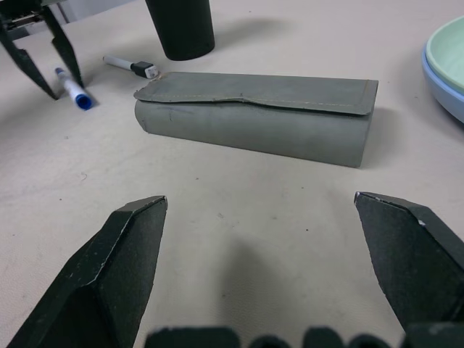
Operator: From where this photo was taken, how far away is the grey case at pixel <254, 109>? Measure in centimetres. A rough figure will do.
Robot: Roughly 16 cm.
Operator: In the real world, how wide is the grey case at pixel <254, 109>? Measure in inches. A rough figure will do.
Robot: Roughly 2 in.
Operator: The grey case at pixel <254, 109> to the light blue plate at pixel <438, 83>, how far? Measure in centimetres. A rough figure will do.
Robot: Roughly 10 cm.
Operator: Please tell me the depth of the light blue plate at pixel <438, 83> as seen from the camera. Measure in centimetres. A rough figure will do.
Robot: Roughly 15 cm.
